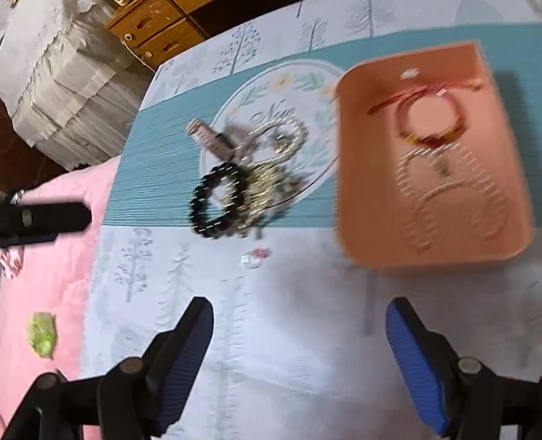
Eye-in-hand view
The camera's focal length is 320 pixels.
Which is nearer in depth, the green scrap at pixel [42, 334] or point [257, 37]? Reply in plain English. Comparing how far the green scrap at pixel [42, 334] and point [257, 37] are from the camera, the nearer is point [257, 37].
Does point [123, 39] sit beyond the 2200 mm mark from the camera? No
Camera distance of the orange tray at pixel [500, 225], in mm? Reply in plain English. The distance between the lens and the orange tray at pixel [500, 225] is 184 mm.
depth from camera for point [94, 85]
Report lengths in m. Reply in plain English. The distance between the lens and point [94, 85] is 1.222 m.
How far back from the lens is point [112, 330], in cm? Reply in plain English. Point [112, 330] sits 39.3 cm from the camera.
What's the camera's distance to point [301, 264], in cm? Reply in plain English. The range from the camera to point [301, 264] is 26.8 cm.
